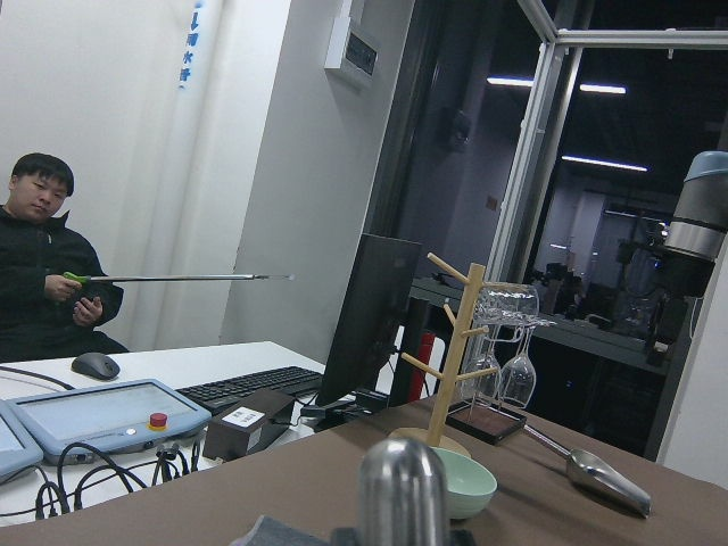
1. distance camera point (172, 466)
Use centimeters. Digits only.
76.3
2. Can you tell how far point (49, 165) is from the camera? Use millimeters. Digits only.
1805
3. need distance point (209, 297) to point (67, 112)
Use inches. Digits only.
37.8
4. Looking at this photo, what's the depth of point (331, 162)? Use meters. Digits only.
2.664
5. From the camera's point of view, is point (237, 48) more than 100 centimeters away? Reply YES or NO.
YES
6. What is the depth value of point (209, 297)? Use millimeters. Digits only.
2356
